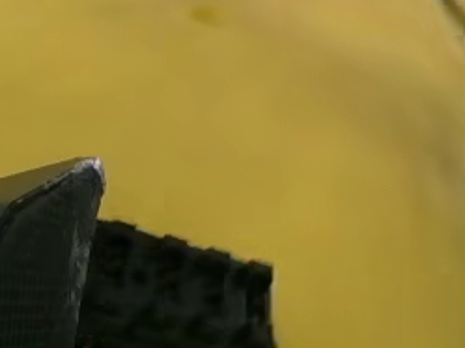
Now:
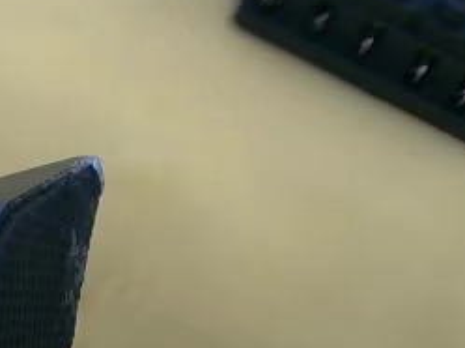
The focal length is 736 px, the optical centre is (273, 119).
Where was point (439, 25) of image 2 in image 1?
[154, 329]
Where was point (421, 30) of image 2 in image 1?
[137, 337]
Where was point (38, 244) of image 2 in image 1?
on the gripper
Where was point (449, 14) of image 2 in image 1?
[161, 318]
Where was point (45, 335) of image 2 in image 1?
on the gripper
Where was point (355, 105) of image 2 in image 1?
out of view
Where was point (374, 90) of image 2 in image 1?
out of view
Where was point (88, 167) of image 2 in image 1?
on the gripper
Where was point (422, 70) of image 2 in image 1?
out of view
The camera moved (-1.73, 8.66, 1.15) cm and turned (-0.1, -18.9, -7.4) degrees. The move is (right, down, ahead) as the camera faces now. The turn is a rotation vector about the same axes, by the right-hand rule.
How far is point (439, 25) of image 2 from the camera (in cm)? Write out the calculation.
Same point in image 1: (154, 329)
Lens distortion: small
With the camera's turn undone = (154, 329) rotated by (0.1, 18.9, 7.4) degrees = (372, 325)
Parallax in y = 325 − 25 = 300 px
Pixels from centre = 325 − 119 = 206 px
Depth = (focal length × move down − pixels from centre × move ahead) ÷ parallax = (736 × 8.66 − 206 × 1.15) ÷ 300 = (6373.76 − 236.9) ÷ 300 = 6136.86 ÷ 300 = 20.5 cm
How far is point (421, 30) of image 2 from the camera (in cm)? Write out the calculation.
Same point in image 1: (137, 337)
Lens distortion: small
With the camera's turn undone = (137, 337) rotated by (0.1, 18.9, 7.4) degrees = (355, 330)
Parallax in y = 330 − 30 = 300 px
Pixels from centre = 330 − 119 = 211 px
Depth = (focal length × move down − pixels from centre × move ahead) ÷ parallax = (736 × 8.66 − 211 × 1.15) ÷ 300 = (6373.76 − 242.65) ÷ 300 = 6131.11 ÷ 300 = 20.4 cm
